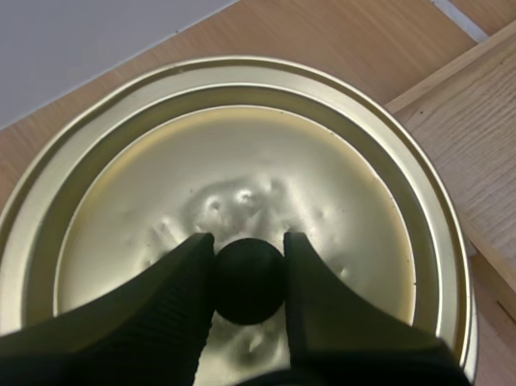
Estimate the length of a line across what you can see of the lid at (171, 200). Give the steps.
Actual span ≈ 16.0 cm
Edge pixels: (14, 193), (454, 215)
Span in pixels = √((454 − 14)² + (215 − 193)²) = 441 px
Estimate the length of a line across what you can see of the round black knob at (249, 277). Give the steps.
Actual span ≈ 2.6 cm
Edge pixels: (249, 238), (249, 324)
Span in pixels = 324 − 238 = 86 px
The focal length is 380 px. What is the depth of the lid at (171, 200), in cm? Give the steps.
Depth = focal length × actual span ÷ span in pixels = 380 × 16.0 ÷ 441 = 13.8 cm
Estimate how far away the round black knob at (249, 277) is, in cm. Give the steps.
Depth = focal length × actual span ÷ span in pixels = 380 × 2.6 ÷ 86 = 11.5 cm
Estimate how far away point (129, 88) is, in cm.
14.2
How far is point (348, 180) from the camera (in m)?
0.151
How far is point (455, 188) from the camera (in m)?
0.233
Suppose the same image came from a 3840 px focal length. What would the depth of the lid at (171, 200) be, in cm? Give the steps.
Depth = focal length × actual span ÷ span in pixels = 3840 × 16.0 ÷ 441 = 139.3 cm
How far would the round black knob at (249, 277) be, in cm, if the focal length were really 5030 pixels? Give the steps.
Depth = focal length × actual span ÷ span in pixels = 5030 × 2.6 ÷ 86 = 152.1 cm
